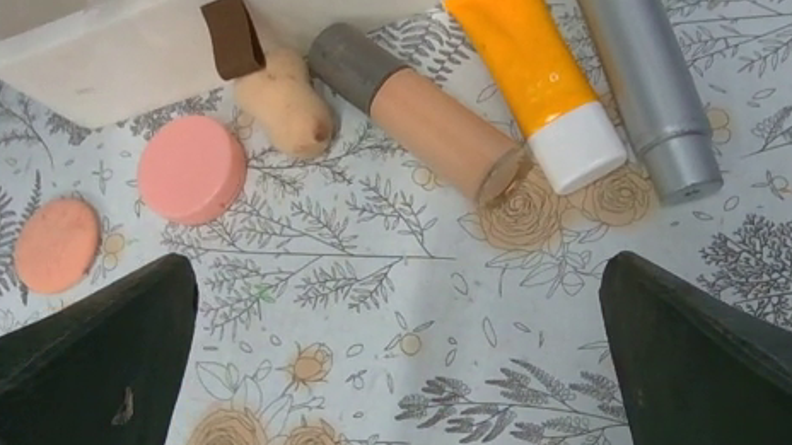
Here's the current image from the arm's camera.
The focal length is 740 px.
Question: Which way must the camera pan, right or left, for the beige sponge to leave the frame without ever passing the middle?
Answer: right

Question: If the beige sponge were slid straight up to the top edge of the photo, would it still be in the right half?
Answer: no

Question: Moving the center of a region of interest from the orange tube at (535, 69) over to the dark-capped beige tube at (413, 111), is the horizontal move to the left or right?
Answer: left

Question: If you walked around to the far side and faced the camera, would the orange tube at (535, 69) be on your right or left relative to the dark-capped beige tube at (413, 111)?
Answer: left

